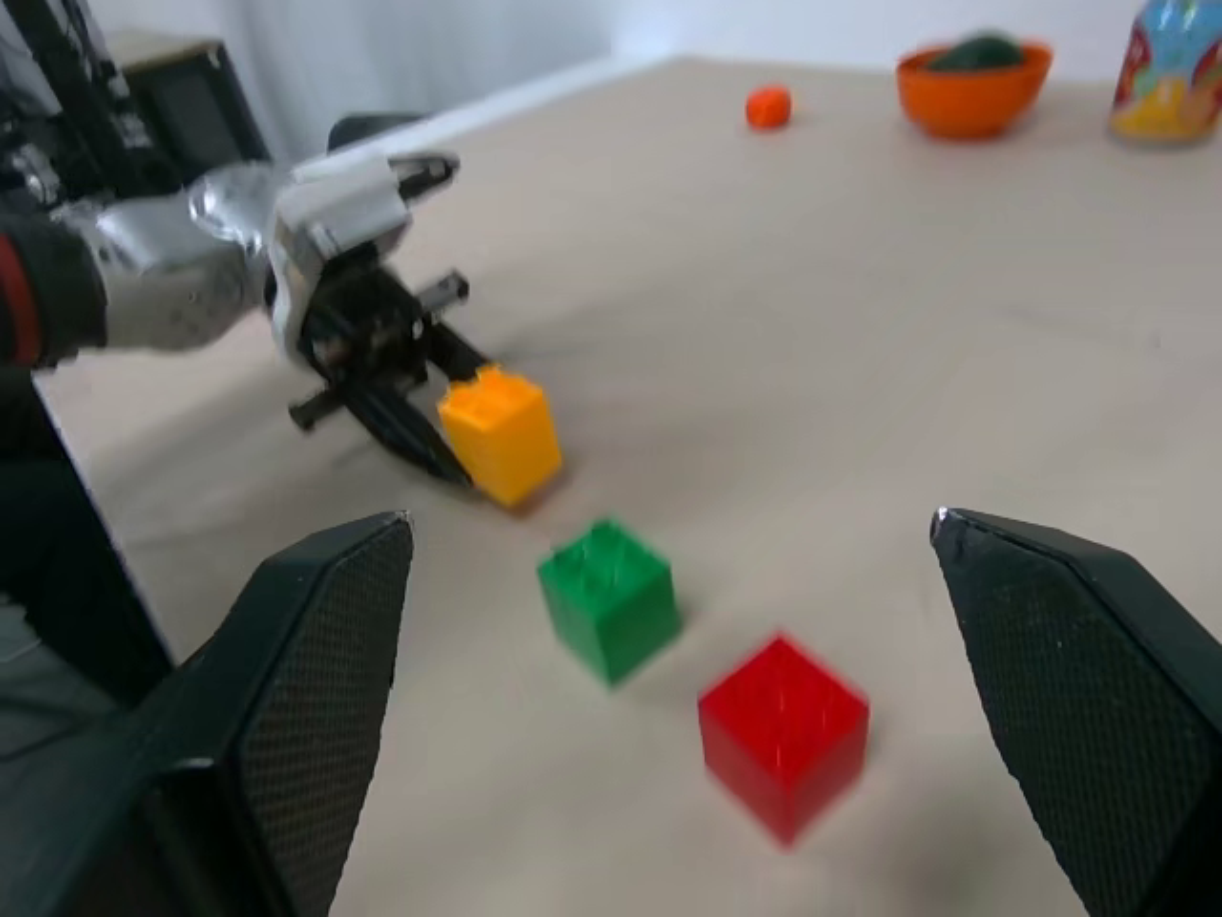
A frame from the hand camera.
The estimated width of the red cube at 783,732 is 0.041 metres.
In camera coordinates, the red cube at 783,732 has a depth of 0.174 metres.
